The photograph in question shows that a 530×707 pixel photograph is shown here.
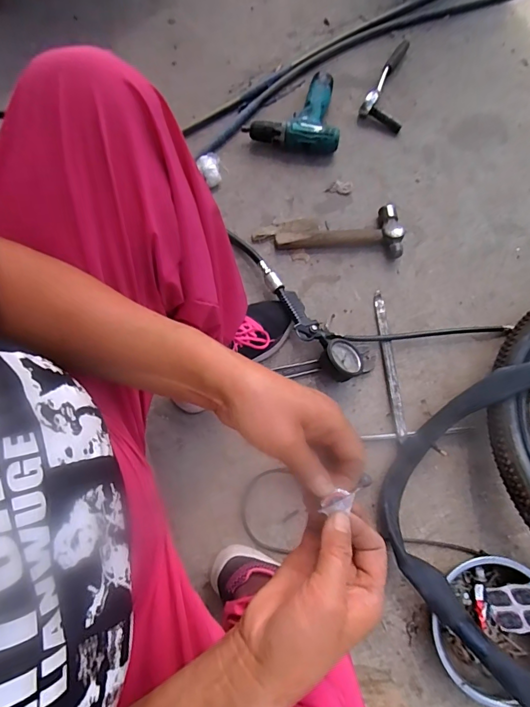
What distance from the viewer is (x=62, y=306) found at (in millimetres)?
297

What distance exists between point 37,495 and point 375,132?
95.5 cm

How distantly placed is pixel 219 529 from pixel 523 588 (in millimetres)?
456

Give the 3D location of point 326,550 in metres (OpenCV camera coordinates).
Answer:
(0.040, 0.130, 0.263)

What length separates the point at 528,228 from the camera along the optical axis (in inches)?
32.59

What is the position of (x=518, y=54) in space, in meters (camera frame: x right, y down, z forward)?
(0.608, -0.718, 0.959)

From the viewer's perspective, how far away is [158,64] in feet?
2.936

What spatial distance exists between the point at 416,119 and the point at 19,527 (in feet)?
3.387

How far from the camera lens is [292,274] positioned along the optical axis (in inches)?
30.52

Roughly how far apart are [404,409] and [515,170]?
59.0cm

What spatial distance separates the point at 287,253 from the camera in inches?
30.78

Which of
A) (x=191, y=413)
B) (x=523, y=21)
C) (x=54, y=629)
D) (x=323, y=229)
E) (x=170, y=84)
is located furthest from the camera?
(x=523, y=21)

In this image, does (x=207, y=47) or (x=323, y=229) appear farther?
(x=207, y=47)

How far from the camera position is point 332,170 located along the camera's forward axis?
0.841 meters

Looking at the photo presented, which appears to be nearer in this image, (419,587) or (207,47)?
(419,587)

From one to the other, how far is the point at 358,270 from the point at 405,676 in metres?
0.682

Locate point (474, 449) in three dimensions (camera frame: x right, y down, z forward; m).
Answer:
(0.364, 0.167, 0.694)

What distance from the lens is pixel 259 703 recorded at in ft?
0.780

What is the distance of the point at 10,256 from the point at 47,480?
19.1 centimetres

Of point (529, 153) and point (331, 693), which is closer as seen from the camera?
point (331, 693)

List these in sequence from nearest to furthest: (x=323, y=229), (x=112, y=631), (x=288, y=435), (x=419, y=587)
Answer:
(x=112, y=631), (x=288, y=435), (x=419, y=587), (x=323, y=229)

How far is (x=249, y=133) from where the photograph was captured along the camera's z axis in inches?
33.04

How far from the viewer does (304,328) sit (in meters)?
0.698
